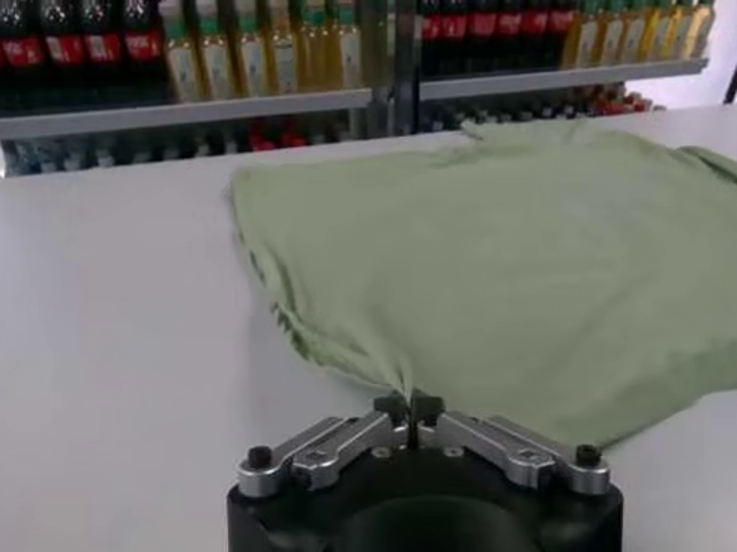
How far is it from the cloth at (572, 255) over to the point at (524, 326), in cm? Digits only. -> 11.3
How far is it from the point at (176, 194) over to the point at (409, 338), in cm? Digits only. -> 34.0
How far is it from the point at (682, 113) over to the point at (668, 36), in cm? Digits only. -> 72.4
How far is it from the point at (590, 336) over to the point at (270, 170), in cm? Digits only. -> 38.6
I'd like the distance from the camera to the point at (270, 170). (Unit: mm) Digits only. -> 567
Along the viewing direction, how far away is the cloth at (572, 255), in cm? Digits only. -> 42.1
